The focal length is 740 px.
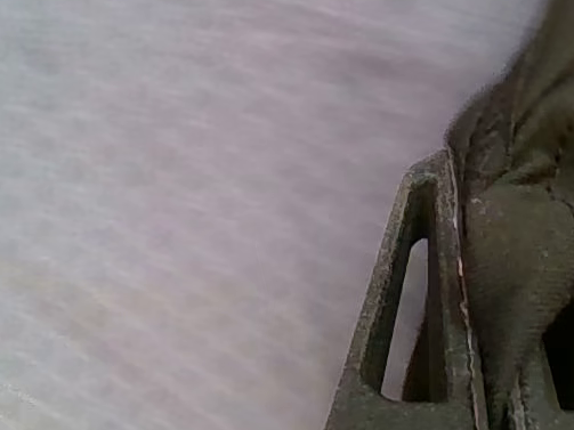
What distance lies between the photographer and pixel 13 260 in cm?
17.0

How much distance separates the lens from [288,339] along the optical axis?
0.165 metres

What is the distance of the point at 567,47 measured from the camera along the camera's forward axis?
0.467 feet

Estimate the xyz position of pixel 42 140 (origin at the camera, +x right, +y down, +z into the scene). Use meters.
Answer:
(-0.051, -0.016, 0.167)

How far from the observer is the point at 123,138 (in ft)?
0.541

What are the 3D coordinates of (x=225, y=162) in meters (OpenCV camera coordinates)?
(-0.013, -0.011, 0.163)

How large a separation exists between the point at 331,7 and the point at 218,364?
81 mm

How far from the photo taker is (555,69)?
5.58 inches

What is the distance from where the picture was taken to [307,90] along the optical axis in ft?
0.523

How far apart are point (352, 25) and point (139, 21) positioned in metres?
0.045

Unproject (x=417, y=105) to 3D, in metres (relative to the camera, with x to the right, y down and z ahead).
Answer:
(0.028, -0.023, 0.157)

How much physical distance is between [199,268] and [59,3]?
0.206 ft

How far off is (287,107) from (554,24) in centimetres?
5.9

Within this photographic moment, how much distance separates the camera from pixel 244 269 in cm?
16.4

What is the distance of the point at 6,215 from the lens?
16.9 cm

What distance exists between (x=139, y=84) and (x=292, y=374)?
0.232ft

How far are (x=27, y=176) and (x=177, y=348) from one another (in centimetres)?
4.9

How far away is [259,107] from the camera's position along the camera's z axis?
0.528ft
